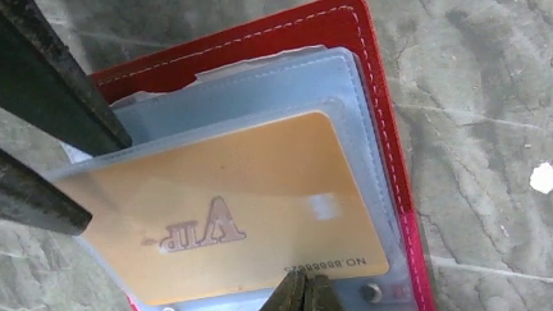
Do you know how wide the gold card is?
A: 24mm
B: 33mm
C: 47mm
C
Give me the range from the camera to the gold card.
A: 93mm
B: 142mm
B
